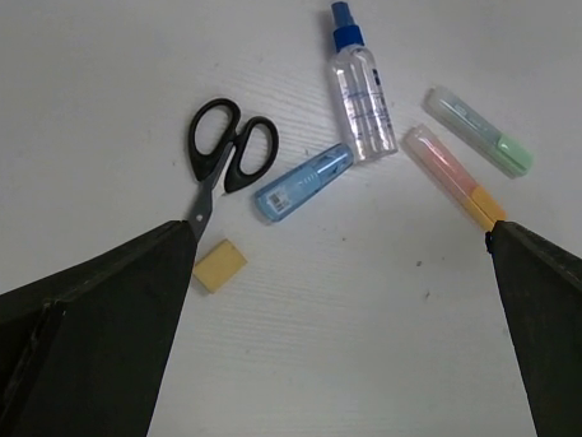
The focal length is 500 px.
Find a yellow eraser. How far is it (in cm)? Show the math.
Location: (223, 261)
Edge pixels: (202, 281), (237, 250)
Size in pixels = √((237 − 202)² + (281 − 250)²) = 47 px
Physical size ≈ 3.1 cm
Distance from the camera = focal length × physical size ÷ size in pixels = 500 × 3.1 ÷ 47 = 33.0 cm
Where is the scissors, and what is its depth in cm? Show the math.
Location: (209, 166)
Edge pixels: (187, 134), (242, 188)
Size in pixels = √((242 − 187)² + (188 − 134)²) = 77 px
Physical size ≈ 5.3 cm
Distance from the camera = focal length × physical size ÷ size in pixels = 500 × 5.3 ÷ 77 = 34.4 cm
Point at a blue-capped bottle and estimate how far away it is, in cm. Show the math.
Location: (359, 100)
Edge pixels: (335, 2), (374, 158)
Size in pixels = √((374 − 335)² + (158 − 2)²) = 161 px
Physical size ≈ 12.6 cm
Distance from the camera = focal length × physical size ÷ size in pixels = 500 × 12.6 ÷ 161 = 39.1 cm
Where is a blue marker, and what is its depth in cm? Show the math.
Location: (285, 194)
Edge pixels: (260, 211), (352, 153)
Size in pixels = √((352 − 260)² + (211 − 153)²) = 109 px
Physical size ≈ 8.4 cm
Distance from the camera = focal length × physical size ÷ size in pixels = 500 × 8.4 ÷ 109 = 38.5 cm
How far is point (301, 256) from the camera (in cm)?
37.2
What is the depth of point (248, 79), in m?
0.373
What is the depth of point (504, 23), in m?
0.487
